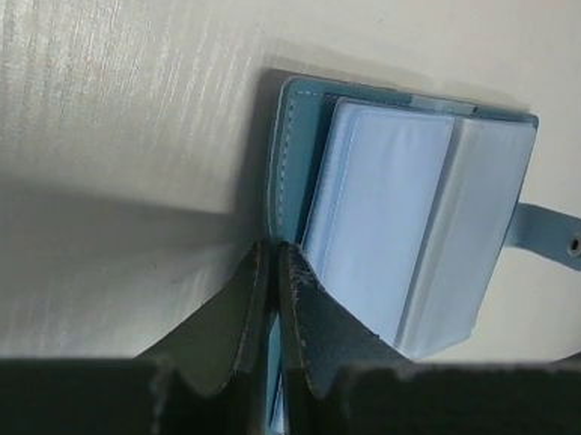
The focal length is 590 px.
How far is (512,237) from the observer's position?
0.866 feet

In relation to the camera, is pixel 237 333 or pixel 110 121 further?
pixel 110 121

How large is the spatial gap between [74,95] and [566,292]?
1.163ft

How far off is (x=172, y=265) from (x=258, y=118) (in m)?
0.042

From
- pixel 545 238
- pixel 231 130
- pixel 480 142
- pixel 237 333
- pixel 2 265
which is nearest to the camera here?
pixel 237 333

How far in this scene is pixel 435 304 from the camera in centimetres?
22.9

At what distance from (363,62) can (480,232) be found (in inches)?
4.05

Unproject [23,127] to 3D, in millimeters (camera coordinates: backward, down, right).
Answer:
(-108, -17, -50)

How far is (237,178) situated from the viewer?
150 mm

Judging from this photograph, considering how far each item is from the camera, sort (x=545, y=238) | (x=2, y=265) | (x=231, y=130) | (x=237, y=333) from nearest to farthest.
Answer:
(x=237, y=333)
(x=2, y=265)
(x=231, y=130)
(x=545, y=238)

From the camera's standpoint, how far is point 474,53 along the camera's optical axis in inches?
8.16

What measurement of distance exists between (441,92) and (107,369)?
0.185 meters

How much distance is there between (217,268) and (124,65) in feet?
0.199

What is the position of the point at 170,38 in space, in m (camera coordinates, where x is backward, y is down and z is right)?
(-0.123, -0.038, -0.026)

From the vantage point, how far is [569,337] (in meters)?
0.431

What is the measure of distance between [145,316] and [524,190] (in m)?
0.201

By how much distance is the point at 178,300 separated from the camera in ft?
0.495

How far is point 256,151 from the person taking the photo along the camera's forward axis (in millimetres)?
151

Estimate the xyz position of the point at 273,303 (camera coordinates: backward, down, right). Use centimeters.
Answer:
(-12.1, 1.7, -0.4)

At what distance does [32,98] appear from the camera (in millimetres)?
107

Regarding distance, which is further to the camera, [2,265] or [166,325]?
[166,325]

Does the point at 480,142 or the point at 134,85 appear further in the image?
the point at 480,142

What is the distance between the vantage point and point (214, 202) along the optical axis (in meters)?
0.147
